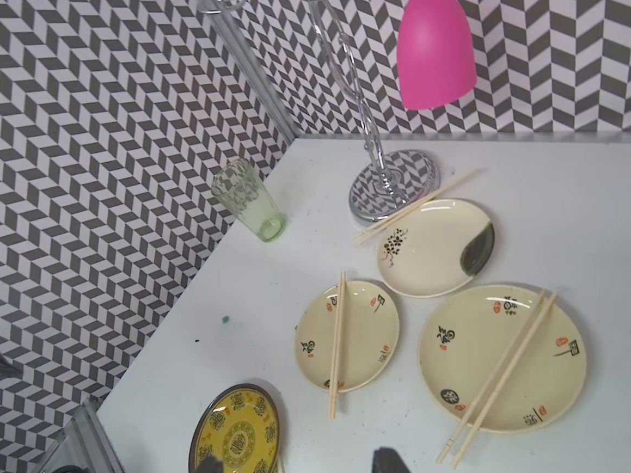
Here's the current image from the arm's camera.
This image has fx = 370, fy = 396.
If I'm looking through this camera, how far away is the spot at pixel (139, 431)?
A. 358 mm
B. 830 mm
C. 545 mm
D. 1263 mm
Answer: C
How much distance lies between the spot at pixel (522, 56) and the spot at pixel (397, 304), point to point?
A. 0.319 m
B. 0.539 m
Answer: A
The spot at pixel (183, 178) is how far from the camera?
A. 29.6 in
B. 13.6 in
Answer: A
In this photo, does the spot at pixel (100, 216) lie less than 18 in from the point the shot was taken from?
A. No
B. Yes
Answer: A
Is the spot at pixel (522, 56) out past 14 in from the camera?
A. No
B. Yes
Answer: B
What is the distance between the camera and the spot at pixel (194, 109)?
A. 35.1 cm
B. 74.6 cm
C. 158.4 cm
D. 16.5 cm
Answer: B
